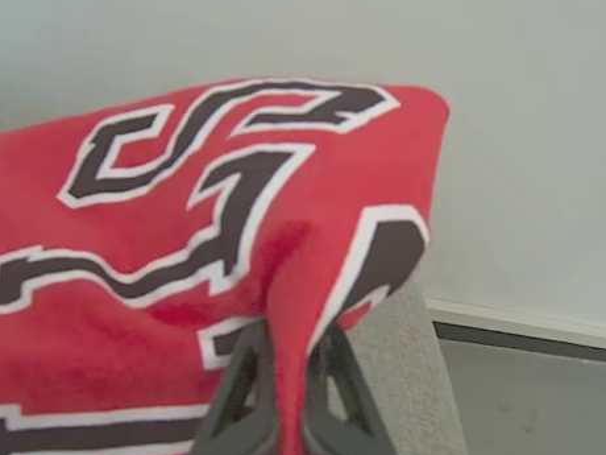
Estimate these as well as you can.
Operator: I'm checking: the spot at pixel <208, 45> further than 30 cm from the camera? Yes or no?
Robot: Yes.
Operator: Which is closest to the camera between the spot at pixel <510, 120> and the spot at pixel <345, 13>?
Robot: It's the spot at pixel <345, 13>.
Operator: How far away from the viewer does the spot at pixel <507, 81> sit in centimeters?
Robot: Its depth is about 45.6 cm.
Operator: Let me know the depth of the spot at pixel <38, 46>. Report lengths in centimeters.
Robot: 41.1 cm, roughly.
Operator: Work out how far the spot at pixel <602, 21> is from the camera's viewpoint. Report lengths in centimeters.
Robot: Around 42.5 cm.
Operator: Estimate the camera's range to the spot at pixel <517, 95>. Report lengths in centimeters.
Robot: That's 46.4 cm.
